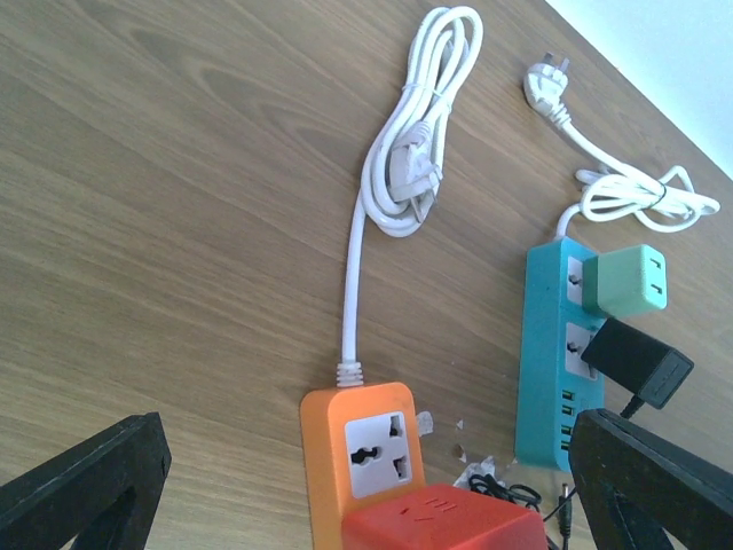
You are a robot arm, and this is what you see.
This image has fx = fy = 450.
If air were blown at the teal power strip near (558, 386) from the photo's middle outward, which way would the teal power strip near (558, 386) be pushed, right or left?

right

With the least rotation, the arm should get the teal power strip near (558, 386) off the edge of the image. Should the camera yaw right or left?

left

If you push the black plug near (632, 358) sideways from its left side, as seen from the camera, does it move away from the gripper or toward the gripper?

away from the gripper

